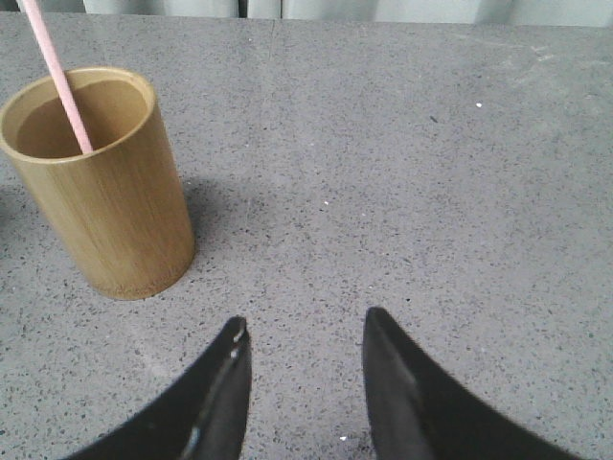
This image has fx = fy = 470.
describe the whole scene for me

A tan-brown cup stands at the upper left of a grey speckled surface, with a thin pink stick leaning in it. Two dark, blurry gripper fingers reach in from the bottom with nothing between them, and part of a dark object shows at the left edge. The rest of the surface is mostly clear.

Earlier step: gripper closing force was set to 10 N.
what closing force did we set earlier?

10 N

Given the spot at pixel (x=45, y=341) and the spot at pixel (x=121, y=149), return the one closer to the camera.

The spot at pixel (x=121, y=149).

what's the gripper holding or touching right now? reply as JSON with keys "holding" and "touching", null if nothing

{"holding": null, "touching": null}

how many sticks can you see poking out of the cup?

There is one stick in the cup.

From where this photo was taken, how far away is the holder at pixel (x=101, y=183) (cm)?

23.8cm.

